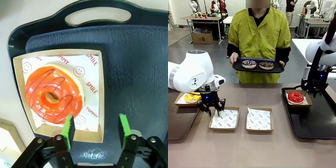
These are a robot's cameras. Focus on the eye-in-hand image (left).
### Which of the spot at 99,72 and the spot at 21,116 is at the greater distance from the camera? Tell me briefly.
Farther: the spot at 21,116

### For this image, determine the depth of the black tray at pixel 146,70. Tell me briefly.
It's about 16.8 cm away.

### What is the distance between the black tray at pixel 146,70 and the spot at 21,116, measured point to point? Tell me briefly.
Looks like 27.4 cm.

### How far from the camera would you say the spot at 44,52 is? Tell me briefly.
Depth: 16.8 cm.

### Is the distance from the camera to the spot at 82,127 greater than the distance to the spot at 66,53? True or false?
true

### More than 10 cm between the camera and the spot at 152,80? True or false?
true

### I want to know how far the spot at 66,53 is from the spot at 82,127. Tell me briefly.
12.7 cm

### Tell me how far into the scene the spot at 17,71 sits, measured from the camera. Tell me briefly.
That's 18.0 cm.

